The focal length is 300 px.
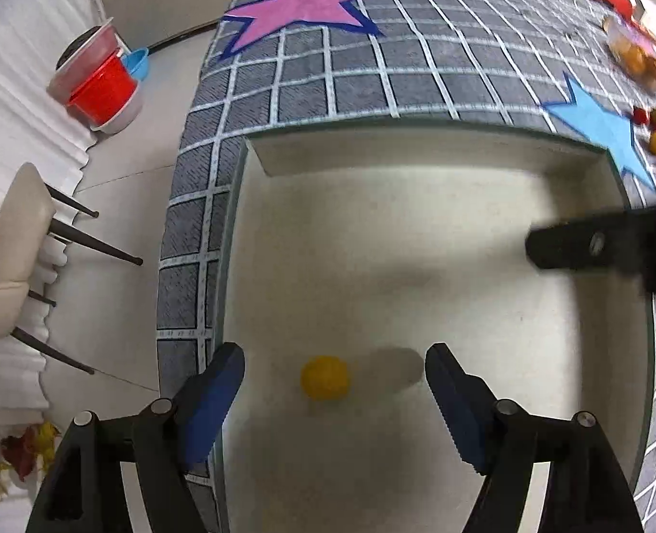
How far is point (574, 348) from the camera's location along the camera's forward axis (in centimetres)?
11.1

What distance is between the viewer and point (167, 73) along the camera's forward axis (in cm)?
112.3

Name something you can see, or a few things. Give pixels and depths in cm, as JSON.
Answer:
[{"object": "yellow cherry tomato", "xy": [324, 378], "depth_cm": 11.4}, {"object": "cream tray", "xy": [428, 147], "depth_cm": 13.8}]

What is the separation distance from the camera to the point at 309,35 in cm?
20.5

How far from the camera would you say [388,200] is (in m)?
0.15

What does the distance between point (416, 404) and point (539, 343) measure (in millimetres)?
69

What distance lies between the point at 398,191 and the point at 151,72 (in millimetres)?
1774

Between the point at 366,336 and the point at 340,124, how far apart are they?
0.331 ft

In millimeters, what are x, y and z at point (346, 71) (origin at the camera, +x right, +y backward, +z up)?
(13, -183, 143)

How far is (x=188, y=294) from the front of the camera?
0.15m

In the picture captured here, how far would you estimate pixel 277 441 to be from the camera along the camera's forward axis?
12.3 centimetres

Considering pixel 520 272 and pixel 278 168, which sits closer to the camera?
pixel 520 272

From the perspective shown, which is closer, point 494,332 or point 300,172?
point 494,332

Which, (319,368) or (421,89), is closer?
(319,368)

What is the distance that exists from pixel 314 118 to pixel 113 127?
1412 mm

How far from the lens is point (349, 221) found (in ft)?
0.49

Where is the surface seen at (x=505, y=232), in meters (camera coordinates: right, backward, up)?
(0.093, -0.134, 0.018)

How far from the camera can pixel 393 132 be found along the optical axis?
13.1 centimetres
